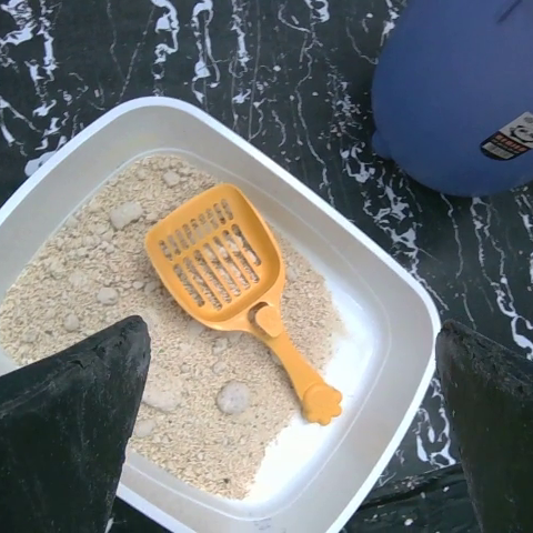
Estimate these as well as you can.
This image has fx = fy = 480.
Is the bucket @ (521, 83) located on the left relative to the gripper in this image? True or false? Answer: False
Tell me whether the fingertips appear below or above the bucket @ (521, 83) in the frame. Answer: Below
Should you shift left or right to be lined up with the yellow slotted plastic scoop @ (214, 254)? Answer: Left
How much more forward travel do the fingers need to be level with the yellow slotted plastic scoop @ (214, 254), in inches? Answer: 8 in
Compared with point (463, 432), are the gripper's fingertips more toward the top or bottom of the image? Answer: Top
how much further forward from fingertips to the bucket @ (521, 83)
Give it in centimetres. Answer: 21 cm
